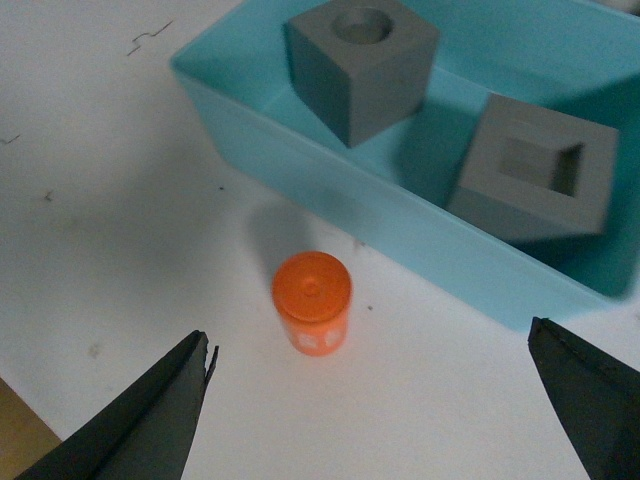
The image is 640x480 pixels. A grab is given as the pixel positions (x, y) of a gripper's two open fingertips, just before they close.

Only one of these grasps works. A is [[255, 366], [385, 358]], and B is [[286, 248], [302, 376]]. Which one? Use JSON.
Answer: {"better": "B", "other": "slips"}

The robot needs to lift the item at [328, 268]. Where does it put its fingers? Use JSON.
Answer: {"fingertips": [[260, 309], [367, 300]]}

